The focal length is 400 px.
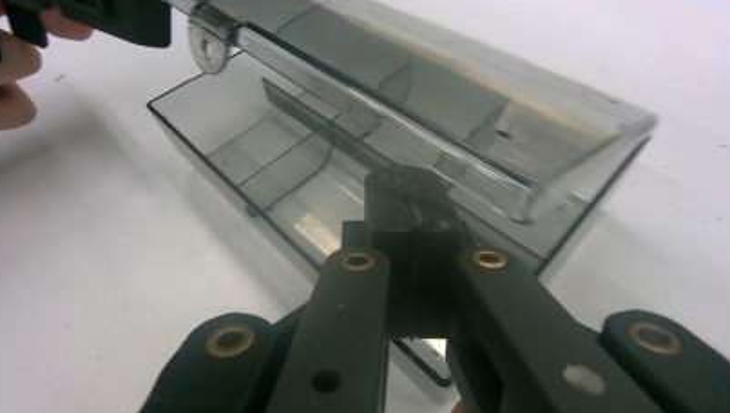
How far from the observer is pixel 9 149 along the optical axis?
0.249 meters

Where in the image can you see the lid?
(459, 86)

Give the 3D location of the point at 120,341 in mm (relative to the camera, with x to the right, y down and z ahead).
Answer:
(-102, 56, 165)

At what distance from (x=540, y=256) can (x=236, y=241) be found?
137mm

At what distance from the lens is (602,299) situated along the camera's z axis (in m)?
0.153

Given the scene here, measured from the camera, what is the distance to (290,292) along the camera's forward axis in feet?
0.558

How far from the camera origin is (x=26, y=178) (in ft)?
0.760

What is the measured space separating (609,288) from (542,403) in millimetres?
134

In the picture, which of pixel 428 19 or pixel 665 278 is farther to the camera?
pixel 428 19

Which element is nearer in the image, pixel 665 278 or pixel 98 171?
pixel 665 278

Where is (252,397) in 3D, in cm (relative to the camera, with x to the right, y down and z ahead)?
(-1.4, 2.4, 4.9)

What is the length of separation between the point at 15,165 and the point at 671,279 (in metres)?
0.349

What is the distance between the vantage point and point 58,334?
0.557ft

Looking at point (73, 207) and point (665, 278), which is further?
point (73, 207)

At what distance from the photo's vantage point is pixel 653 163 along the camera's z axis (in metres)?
0.190

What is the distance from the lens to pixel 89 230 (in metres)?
0.203

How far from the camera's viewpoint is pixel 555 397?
0.045 m

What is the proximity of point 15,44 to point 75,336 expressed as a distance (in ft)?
0.444
